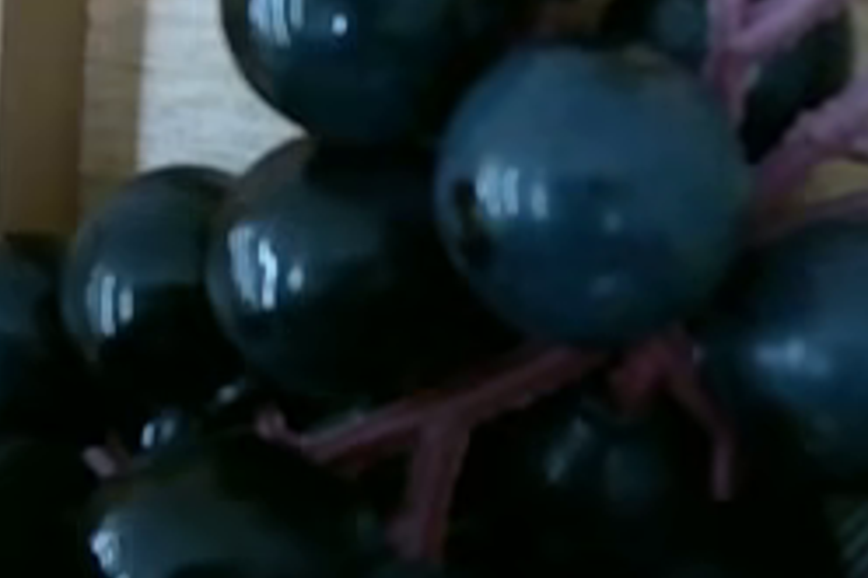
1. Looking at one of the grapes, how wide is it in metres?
0.020 meters
